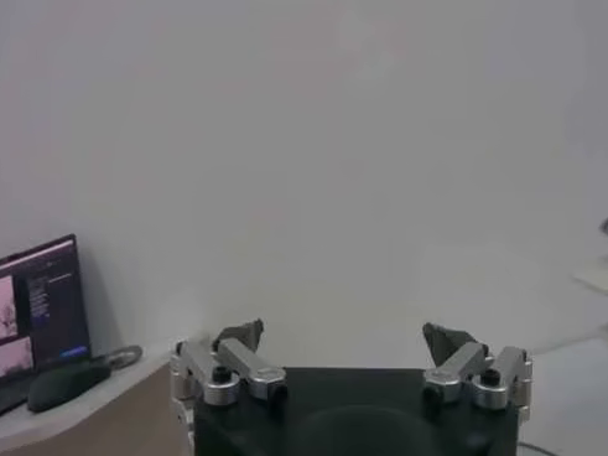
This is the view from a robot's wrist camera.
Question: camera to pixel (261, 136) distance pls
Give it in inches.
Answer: Approximately 28.9 in

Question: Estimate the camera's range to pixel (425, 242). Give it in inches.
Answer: Approximately 26.4 in

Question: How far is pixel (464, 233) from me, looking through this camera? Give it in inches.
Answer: Approximately 25.8 in

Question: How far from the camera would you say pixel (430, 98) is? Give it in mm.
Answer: Approximately 662 mm

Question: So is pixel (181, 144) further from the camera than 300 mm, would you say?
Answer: Yep

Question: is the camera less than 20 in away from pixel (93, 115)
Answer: Nope

